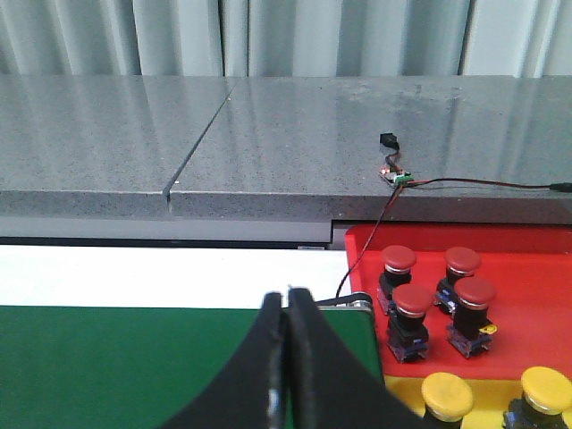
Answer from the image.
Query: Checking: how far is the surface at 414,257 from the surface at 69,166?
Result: about 50.9 cm
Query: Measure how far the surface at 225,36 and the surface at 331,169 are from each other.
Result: about 63.3 cm
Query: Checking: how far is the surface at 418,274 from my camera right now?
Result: about 57.2 cm
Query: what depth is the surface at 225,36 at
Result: about 110.5 cm
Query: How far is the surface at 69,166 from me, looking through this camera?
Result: about 66.2 cm
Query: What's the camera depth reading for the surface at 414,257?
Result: about 47.8 cm
